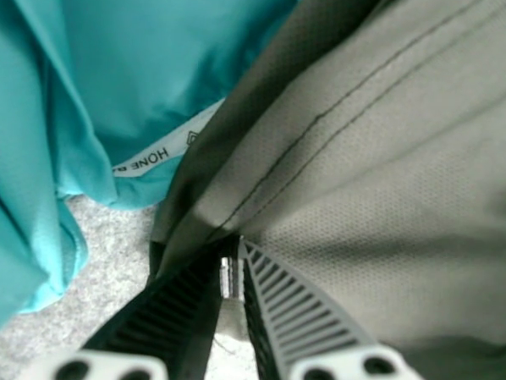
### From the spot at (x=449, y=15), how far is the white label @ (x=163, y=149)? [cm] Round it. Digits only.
10

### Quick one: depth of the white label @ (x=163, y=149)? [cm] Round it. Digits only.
12

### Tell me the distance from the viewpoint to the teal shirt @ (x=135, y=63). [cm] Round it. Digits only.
11

